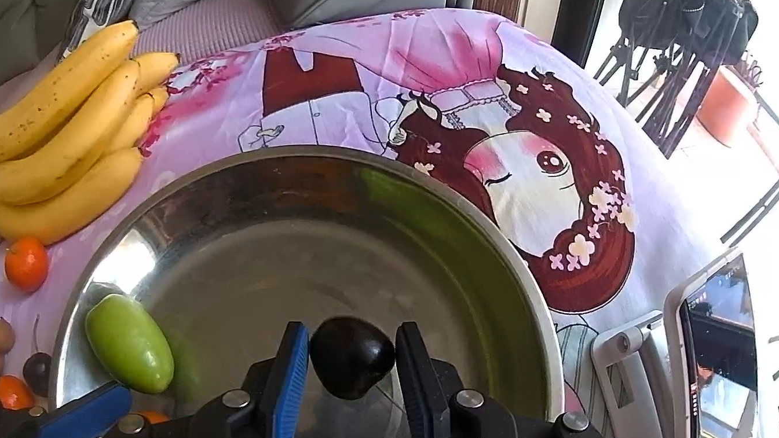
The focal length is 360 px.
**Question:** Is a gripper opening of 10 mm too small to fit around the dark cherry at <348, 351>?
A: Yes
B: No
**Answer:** A: Yes

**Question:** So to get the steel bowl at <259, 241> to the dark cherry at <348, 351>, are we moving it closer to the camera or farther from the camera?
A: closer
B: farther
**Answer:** A: closer

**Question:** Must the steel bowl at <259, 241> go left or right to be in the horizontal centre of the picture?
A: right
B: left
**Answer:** A: right

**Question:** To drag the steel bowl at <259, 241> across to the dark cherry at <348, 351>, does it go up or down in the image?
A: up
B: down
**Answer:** B: down

